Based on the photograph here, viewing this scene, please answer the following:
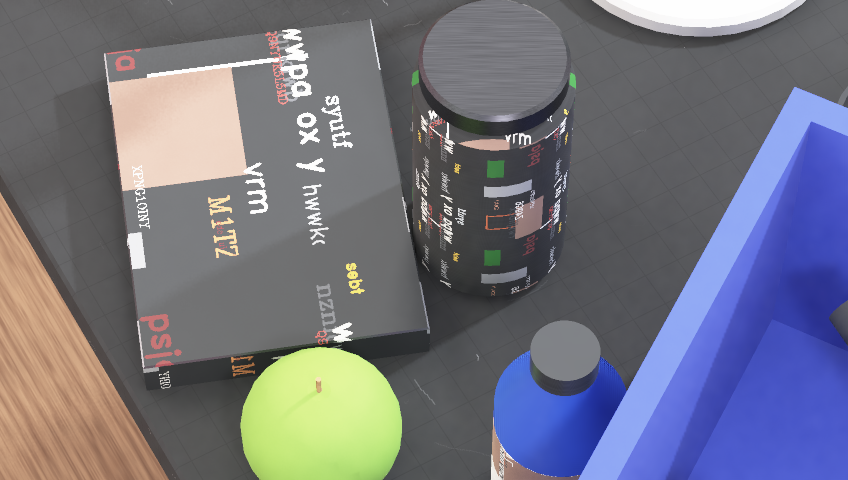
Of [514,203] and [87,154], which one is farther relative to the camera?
[87,154]

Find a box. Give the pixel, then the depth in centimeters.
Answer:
[262,203], 139.8 centimeters

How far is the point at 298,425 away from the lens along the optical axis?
128.0cm

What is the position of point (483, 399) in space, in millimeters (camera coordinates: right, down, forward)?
(29, 77, 1363)

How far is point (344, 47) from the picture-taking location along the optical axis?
145.0 cm

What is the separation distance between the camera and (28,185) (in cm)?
143.0

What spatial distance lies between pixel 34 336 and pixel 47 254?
1.028 m

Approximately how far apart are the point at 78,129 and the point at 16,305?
3.329 feet

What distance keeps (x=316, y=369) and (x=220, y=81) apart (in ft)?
0.683

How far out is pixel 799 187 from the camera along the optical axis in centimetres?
128.7

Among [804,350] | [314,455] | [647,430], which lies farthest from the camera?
[804,350]

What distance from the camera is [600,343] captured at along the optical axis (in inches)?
54.32

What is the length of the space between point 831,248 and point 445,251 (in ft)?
0.611

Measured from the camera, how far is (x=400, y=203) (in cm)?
139.8

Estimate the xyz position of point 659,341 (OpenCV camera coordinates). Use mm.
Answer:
(98, 42, 1182)

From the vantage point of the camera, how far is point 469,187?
4.299 ft

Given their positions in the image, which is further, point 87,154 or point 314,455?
point 87,154

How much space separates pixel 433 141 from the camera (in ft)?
4.257

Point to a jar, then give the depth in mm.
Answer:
[491, 146], 1282 mm
